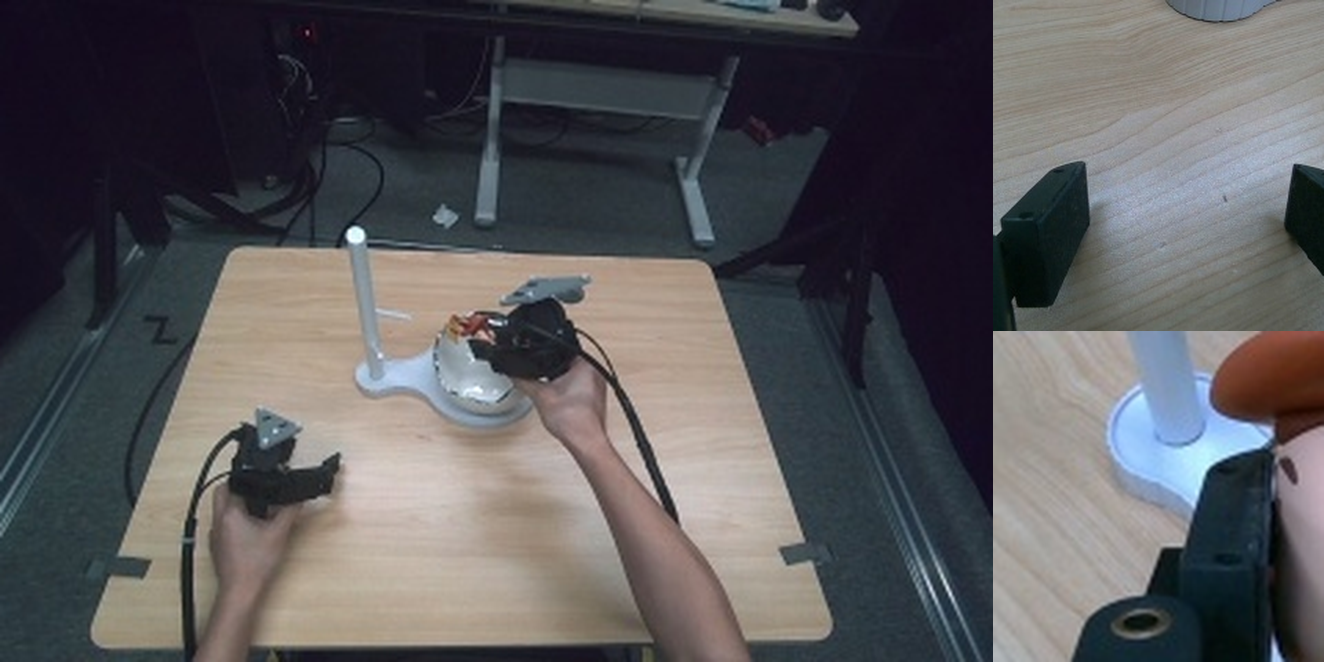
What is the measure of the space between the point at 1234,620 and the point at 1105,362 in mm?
277

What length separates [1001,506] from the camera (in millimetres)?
304

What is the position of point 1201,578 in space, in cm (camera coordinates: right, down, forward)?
(0.5, 0.8, 7.4)

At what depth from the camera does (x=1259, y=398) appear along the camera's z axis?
8.9 cm

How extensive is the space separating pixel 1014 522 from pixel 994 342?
108 millimetres

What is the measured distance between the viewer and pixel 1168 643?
0.07 meters

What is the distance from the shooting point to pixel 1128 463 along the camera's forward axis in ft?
0.93

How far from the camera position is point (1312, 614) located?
0.269 feet

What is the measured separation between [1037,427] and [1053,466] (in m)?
0.03

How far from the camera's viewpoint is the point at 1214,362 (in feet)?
1.07

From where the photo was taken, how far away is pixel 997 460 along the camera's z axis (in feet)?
1.05

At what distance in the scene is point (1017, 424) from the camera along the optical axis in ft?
1.08

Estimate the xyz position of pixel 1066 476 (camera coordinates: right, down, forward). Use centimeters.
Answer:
(-3.6, -0.8, 30.6)

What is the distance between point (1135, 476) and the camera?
0.28 meters

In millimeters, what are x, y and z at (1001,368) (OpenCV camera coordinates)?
(-71, -60, 351)

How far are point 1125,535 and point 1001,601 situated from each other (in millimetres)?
51
